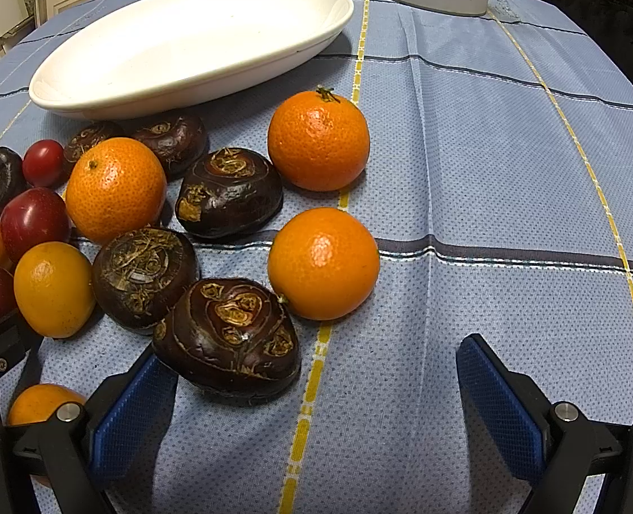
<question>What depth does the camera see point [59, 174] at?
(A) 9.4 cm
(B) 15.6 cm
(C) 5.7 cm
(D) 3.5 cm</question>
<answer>(B)</answer>
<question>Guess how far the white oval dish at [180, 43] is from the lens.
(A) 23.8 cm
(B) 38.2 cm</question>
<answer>(A)</answer>
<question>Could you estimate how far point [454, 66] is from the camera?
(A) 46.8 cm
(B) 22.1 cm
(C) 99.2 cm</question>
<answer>(B)</answer>
